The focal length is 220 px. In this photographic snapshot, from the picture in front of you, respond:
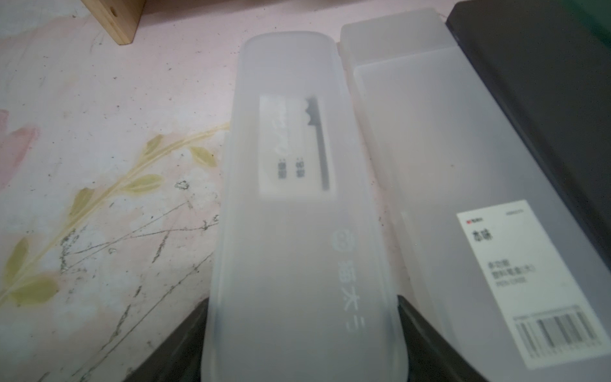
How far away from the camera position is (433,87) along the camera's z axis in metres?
0.14

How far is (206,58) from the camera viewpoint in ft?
0.64

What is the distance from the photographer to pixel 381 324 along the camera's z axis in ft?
0.29

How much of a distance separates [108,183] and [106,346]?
0.10 m

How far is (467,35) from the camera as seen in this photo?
152mm

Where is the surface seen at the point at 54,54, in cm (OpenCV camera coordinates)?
(-25.4, -12.9, 21.3)

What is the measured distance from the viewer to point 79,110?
0.18 meters

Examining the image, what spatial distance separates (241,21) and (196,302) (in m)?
0.23

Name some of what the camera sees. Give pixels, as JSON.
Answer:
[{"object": "frosted case", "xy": [299, 215]}]

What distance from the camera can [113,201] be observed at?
146 mm

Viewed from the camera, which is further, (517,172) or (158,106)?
(158,106)

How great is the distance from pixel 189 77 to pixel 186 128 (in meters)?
0.05

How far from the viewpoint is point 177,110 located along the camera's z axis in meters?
0.17

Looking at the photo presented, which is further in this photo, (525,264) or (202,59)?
(202,59)

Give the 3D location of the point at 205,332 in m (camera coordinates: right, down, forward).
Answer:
(-0.038, 0.051, 0.084)

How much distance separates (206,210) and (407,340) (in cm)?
12.3

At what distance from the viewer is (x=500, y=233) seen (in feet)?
0.34

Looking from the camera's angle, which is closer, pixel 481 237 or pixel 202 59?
pixel 481 237
